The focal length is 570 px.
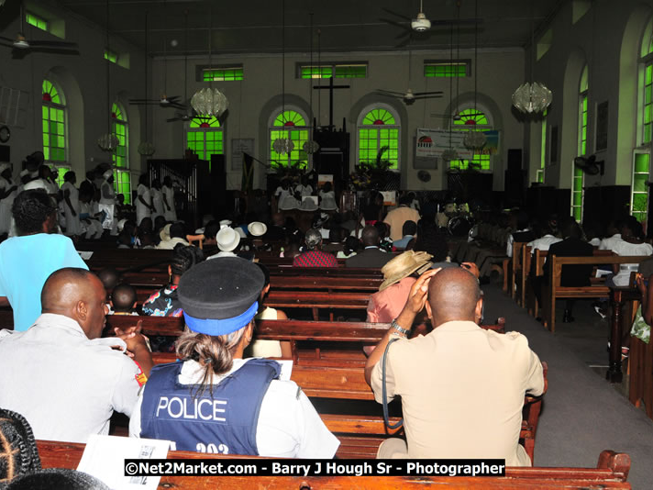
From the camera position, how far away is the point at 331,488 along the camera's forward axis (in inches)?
48.7

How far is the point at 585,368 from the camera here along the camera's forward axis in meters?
4.64

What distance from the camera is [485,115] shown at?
18455 mm

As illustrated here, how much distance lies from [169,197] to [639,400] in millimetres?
12209

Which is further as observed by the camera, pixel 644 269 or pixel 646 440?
pixel 644 269

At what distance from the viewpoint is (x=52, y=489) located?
722mm

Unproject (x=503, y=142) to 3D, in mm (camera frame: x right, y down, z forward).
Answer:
(5606, -3247, 18177)

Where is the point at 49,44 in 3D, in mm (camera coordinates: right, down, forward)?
(-4228, -3064, 8707)

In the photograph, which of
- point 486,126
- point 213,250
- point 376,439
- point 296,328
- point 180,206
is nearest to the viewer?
point 376,439

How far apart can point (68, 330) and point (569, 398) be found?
11.3 feet

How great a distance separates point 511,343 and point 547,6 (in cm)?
1462

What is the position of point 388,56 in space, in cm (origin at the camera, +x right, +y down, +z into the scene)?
(199, -607, 1840)

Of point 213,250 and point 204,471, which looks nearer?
point 204,471

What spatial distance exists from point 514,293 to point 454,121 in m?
11.5

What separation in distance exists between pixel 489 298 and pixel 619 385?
3.57m

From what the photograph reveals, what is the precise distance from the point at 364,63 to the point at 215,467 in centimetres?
1863

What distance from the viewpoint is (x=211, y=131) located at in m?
19.4

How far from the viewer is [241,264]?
4.96 ft

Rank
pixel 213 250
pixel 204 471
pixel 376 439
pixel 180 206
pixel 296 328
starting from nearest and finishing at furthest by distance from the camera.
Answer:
1. pixel 204 471
2. pixel 376 439
3. pixel 296 328
4. pixel 213 250
5. pixel 180 206

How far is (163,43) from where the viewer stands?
17.7 meters

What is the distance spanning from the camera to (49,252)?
8.25 feet

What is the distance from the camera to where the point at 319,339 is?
9.30 feet

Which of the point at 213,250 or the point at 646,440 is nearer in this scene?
the point at 646,440
